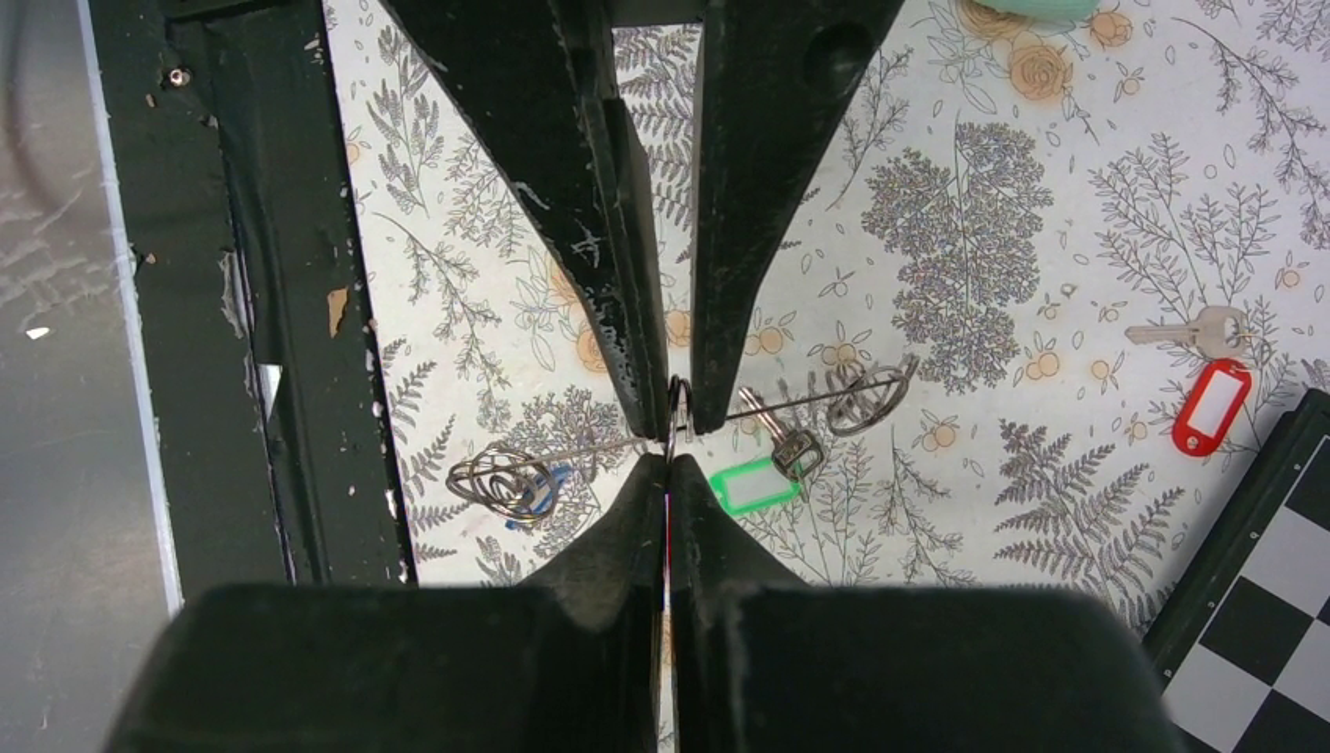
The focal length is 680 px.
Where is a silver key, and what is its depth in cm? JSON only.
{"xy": [1203, 333], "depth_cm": 31.7}
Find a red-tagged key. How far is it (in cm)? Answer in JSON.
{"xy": [1220, 391], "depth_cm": 31.5}
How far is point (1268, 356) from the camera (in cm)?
31.6
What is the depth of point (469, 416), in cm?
34.2
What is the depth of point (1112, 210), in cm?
32.2
